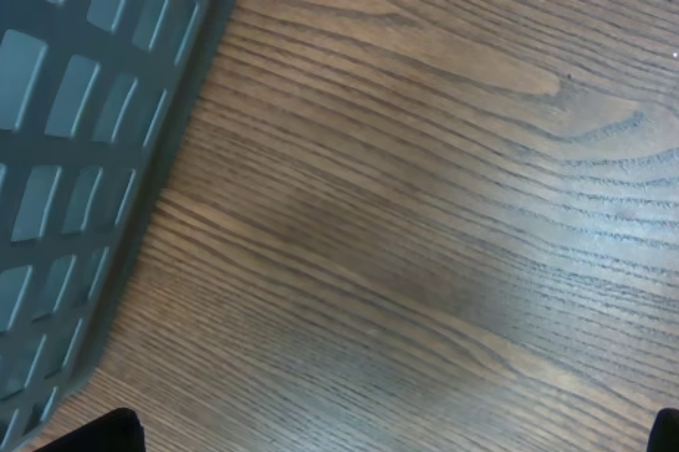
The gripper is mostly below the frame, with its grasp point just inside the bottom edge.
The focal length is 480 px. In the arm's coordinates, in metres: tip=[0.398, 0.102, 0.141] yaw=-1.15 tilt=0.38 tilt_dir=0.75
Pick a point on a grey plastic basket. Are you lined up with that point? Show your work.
Grey plastic basket: at (34, 221)
Where the gripper would land: (424, 305)
Error right in the image: about -0.127 m
Error up in the image: about 0.040 m
Image right, in the arm's axes = (cos(yaw), sin(yaw)) = (cos(-1.15), sin(-1.15)) = (0.408, -0.913)
Image up, in the arm's axes = (-sin(yaw), cos(yaw)) = (0.913, 0.408)
Move = error right * image right + error up * image up = -0.127 * (0.408, -0.913) + 0.040 * (0.913, 0.408) = (-0.015, 0.132) m
Target = tip + move = (0.398, 0.102) + (-0.015, 0.132) = (0.383, 0.234) m
Length of the move = sqrt((-0.015)^2 + 0.132^2) = 0.133 m
Lined up (within 0.02 m)? 0.133 >= 0.02, so no
